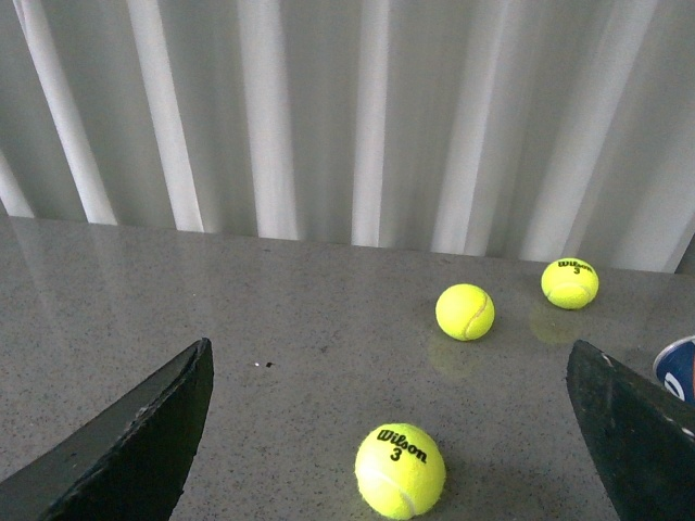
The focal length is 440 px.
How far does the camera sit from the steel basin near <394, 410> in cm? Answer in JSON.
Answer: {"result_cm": null}
